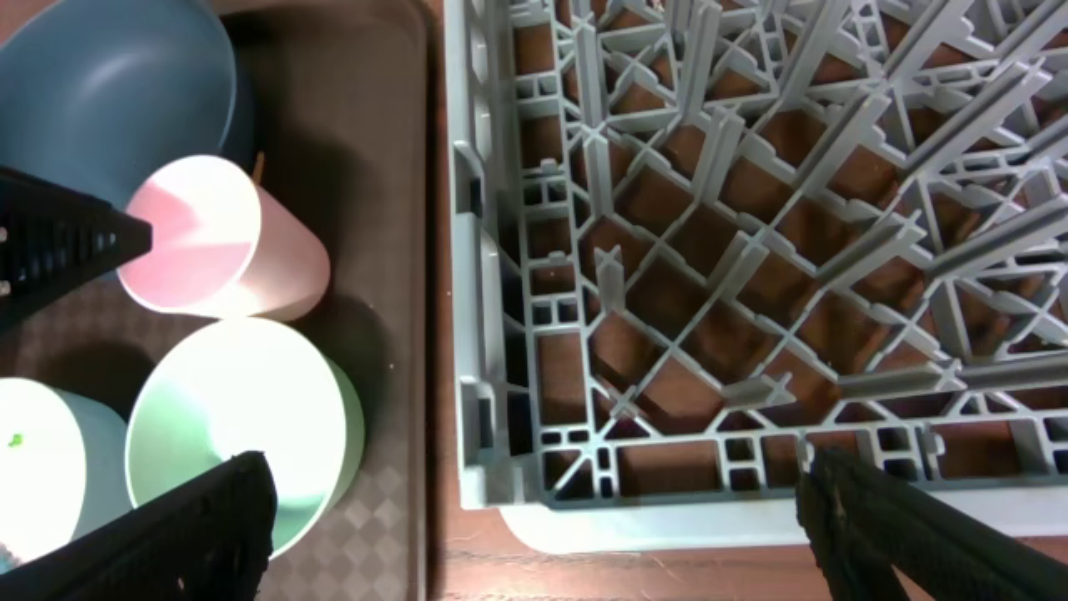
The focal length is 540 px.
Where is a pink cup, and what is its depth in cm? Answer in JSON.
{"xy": [257, 261], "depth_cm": 24.4}
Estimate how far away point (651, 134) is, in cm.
30.3
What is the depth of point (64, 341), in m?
0.349
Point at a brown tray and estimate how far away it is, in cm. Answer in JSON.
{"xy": [331, 52], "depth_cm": 36.3}
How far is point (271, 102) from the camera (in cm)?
36.3
